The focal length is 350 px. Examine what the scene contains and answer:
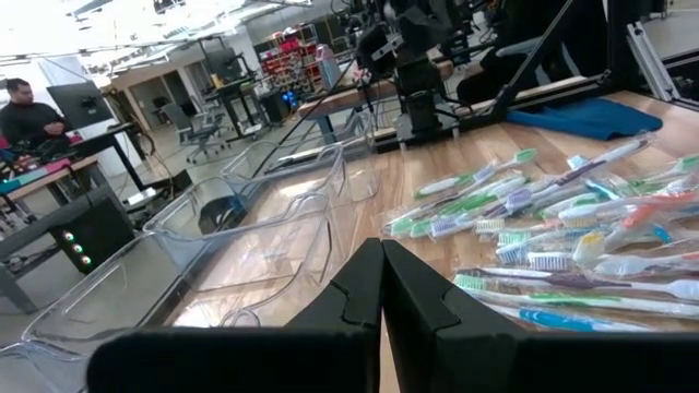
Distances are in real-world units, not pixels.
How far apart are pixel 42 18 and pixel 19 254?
314.9 centimetres

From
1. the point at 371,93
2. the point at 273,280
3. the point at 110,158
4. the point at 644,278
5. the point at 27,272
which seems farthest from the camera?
the point at 110,158

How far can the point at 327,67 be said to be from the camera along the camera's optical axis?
2.09 metres

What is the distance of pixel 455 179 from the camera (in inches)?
20.98

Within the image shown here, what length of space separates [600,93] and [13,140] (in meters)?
4.39

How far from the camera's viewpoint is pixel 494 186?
1.540 ft

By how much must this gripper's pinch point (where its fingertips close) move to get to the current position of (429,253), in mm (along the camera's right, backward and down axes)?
(78, -289, 42)

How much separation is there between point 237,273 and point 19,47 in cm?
560.1

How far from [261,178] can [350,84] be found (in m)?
1.39

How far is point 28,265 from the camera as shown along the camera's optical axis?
3074mm

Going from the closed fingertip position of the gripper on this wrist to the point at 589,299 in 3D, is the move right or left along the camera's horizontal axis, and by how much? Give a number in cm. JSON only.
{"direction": "right", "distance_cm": 17.2}

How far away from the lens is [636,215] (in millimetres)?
306

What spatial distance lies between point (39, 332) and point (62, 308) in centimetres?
2.6

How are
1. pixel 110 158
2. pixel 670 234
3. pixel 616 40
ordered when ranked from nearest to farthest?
pixel 670 234 → pixel 616 40 → pixel 110 158

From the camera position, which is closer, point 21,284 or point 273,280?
point 273,280

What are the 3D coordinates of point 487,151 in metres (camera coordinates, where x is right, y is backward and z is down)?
(0.237, -0.614, -0.085)

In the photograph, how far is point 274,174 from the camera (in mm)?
836

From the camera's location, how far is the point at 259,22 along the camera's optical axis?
5192mm

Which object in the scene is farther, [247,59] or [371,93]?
[247,59]

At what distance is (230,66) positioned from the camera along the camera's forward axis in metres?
5.37

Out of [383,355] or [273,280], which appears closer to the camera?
[383,355]

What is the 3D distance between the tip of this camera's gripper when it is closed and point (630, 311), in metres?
0.25

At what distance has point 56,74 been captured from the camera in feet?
14.44

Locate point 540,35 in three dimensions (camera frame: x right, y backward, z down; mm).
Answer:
(1061, -1970, -926)

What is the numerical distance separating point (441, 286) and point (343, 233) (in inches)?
17.08

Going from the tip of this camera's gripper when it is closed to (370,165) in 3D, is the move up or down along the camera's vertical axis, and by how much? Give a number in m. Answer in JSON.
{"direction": "up", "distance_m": 0.090}

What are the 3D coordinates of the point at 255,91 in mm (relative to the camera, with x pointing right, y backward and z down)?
(-1504, -5481, -1689)
